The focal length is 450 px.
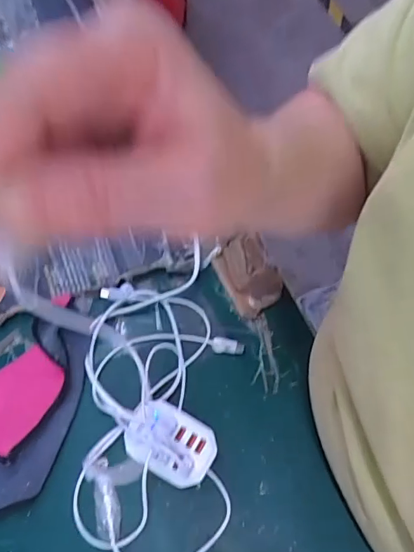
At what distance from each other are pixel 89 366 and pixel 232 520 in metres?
0.179

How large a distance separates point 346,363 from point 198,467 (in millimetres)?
146

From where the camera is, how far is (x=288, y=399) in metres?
0.400

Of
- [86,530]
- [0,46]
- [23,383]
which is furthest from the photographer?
[0,46]

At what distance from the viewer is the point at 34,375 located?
37.9cm

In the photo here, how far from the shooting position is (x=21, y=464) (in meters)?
0.352

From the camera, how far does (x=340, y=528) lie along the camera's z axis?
35.1 cm

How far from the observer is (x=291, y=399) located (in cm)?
40.0

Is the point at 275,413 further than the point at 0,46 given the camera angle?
No

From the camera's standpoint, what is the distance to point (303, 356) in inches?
16.37

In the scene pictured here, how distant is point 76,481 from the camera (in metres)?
0.360

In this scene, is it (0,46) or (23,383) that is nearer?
(23,383)

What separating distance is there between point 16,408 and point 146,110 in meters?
0.312

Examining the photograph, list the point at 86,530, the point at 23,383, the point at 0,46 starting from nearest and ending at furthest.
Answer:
the point at 86,530
the point at 23,383
the point at 0,46

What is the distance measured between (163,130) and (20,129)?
0.044 metres

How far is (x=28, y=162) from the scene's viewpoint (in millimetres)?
127

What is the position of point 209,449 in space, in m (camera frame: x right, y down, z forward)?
(0.002, 0.141, 0.350)

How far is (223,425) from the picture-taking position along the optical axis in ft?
1.267

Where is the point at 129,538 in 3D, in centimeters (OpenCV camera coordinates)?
(-6.2, 21.2, 33.6)

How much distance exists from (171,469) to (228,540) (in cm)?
7.6

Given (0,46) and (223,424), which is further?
(0,46)

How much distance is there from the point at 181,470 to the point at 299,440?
0.110 metres

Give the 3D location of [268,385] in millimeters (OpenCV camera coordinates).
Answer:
(56, 102, 407)
